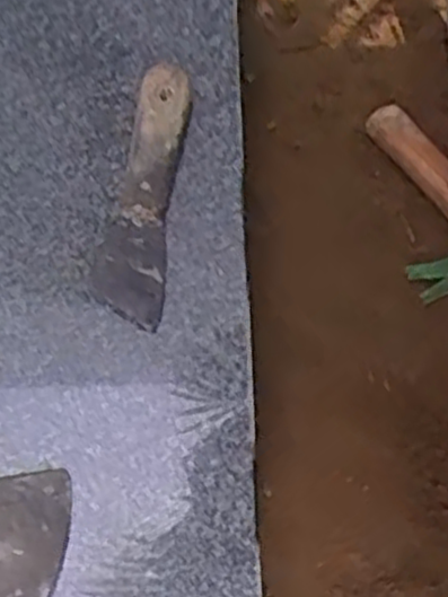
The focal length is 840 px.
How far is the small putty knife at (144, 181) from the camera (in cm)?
53.4
